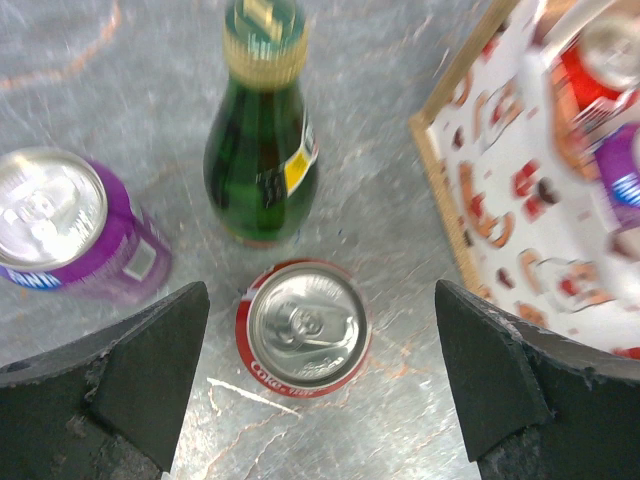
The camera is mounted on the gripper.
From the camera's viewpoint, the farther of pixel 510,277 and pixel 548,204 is pixel 510,277.
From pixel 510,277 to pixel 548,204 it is 7.1 centimetres.
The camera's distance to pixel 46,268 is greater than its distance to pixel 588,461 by 9.7 centimetres.
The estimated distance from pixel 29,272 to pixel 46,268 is 0.7 centimetres.
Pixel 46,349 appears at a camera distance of 25.0 centimetres.
